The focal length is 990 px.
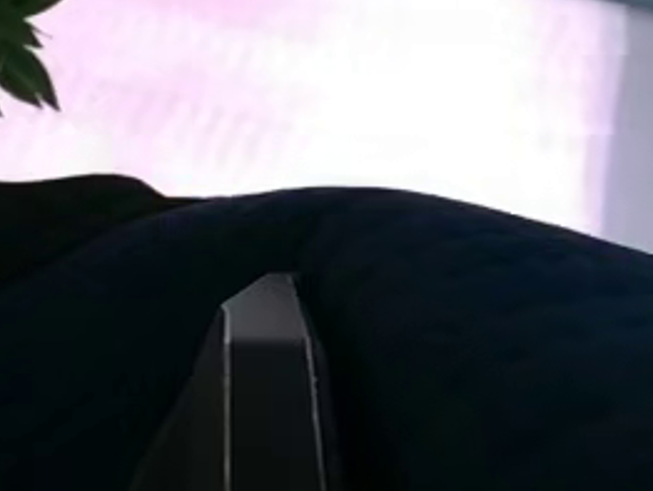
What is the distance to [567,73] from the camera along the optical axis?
123.8cm

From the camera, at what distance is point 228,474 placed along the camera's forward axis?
66 mm

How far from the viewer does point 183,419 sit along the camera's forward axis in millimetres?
76

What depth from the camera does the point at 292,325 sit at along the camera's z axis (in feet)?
0.270

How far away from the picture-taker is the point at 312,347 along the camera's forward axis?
3.12 inches

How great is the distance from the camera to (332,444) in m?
0.070
